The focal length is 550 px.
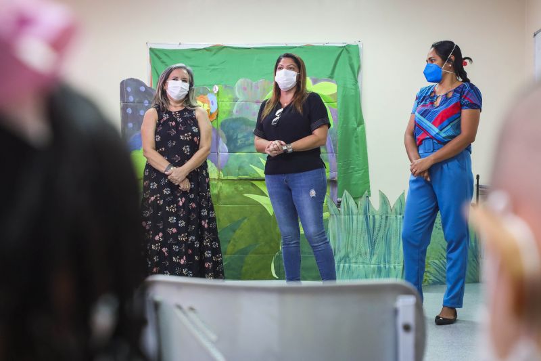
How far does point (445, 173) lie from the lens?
113 inches

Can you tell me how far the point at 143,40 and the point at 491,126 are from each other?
297 centimetres

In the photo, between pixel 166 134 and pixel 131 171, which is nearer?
pixel 131 171

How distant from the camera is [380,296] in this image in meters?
0.90

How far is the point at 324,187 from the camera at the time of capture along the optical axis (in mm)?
3041

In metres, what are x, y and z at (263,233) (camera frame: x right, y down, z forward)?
(-0.06, 0.42, 4.39)

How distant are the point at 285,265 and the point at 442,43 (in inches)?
59.1

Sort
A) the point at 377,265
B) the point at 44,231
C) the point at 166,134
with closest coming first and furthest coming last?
the point at 44,231 → the point at 166,134 → the point at 377,265

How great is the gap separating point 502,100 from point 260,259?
2.36m

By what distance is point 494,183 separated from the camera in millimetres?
429

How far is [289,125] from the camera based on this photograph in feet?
10.1

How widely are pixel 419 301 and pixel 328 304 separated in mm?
145

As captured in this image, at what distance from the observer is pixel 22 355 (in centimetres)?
36

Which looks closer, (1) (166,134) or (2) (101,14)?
(1) (166,134)

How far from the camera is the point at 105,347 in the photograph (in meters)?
0.39

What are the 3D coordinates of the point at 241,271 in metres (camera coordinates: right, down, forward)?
(-0.24, 0.74, 4.44)

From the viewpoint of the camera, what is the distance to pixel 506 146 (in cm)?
42

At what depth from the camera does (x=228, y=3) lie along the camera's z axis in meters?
4.60

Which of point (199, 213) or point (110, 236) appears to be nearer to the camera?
point (110, 236)

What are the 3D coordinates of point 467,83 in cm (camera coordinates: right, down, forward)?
(103, -50, 288)

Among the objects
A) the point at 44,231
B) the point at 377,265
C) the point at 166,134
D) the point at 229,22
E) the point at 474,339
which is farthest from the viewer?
the point at 229,22

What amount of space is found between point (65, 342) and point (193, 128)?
2.83 meters

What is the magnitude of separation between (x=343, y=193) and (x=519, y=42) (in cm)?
191
